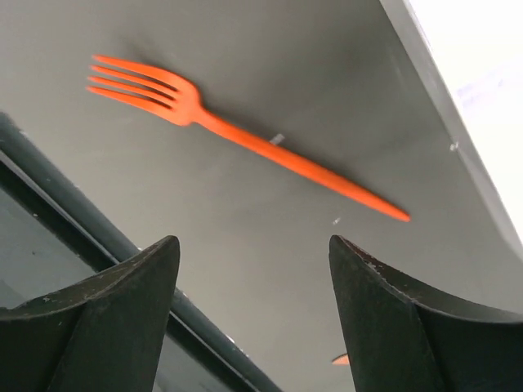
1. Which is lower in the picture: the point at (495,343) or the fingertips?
the point at (495,343)
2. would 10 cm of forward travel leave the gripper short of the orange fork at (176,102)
no
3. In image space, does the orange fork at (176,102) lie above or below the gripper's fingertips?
above
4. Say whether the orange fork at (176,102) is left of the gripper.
yes
